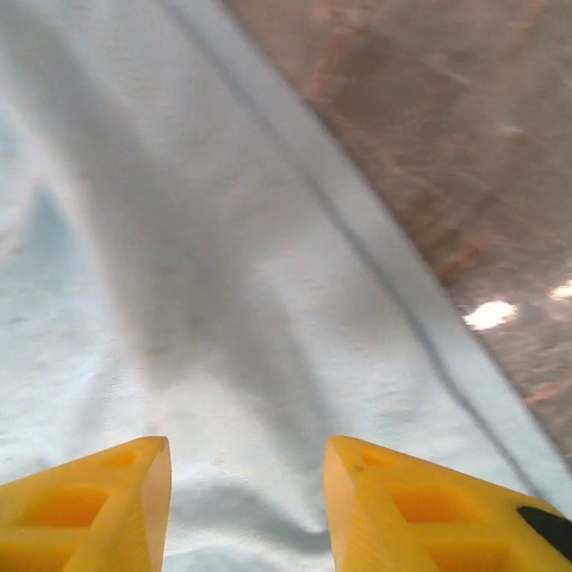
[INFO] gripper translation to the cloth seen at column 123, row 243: 3 cm to the left; 3 cm up; 5 cm forward
